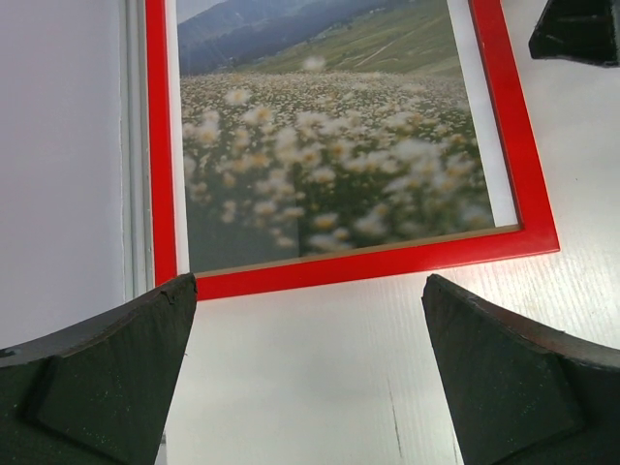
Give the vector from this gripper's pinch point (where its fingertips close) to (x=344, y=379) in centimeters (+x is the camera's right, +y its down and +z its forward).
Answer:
(2.8, 9.8, 16.0)

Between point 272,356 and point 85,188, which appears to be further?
point 85,188

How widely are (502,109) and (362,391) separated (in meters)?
0.252

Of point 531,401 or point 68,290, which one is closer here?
point 531,401

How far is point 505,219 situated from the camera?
29.1 centimetres

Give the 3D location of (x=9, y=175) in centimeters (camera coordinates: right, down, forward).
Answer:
(-26.2, -5.4, 32.4)

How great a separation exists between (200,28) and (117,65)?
0.143m

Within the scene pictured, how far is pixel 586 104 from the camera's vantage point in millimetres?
292

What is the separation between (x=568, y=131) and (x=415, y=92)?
0.123 meters

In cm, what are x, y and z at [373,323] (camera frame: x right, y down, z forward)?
(5.0, 6.9, 30.9)

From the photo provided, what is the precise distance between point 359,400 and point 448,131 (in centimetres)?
23.1

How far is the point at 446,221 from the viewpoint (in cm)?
30.2

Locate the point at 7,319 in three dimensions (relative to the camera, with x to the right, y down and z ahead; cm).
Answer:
(-24.8, 6.6, 30.6)

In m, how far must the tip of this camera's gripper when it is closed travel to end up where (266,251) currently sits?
0.194

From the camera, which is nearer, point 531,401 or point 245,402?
point 531,401

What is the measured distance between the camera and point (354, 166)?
0.328 meters

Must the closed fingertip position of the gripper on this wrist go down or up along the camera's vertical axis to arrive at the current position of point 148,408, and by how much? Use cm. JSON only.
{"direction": "down", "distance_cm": 3.1}

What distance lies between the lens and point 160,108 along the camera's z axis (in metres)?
0.391

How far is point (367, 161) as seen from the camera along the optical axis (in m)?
0.326

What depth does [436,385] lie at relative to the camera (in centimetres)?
29.1

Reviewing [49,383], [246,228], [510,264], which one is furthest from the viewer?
[246,228]

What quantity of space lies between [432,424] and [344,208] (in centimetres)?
18.4

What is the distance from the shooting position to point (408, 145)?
31.8 centimetres

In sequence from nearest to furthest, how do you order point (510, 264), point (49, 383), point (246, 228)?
point (49, 383) < point (510, 264) < point (246, 228)

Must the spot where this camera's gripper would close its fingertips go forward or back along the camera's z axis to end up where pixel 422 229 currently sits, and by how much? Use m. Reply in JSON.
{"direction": "forward", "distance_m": 0.157}

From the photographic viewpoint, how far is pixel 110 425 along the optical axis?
88 millimetres

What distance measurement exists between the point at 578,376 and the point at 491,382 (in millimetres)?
32
